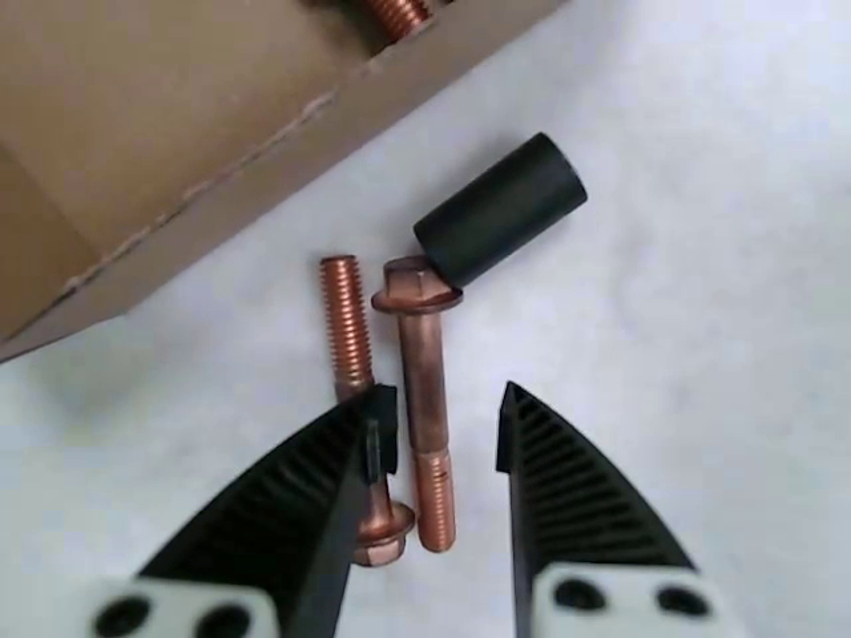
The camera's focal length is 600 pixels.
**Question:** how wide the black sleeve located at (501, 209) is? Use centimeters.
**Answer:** 1.8

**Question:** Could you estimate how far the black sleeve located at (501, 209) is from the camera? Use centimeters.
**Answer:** 12.8

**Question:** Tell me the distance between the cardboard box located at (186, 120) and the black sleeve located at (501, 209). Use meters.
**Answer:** 0.082

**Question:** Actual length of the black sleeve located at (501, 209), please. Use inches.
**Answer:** 1.4

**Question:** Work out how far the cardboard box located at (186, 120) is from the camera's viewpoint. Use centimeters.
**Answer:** 14.8

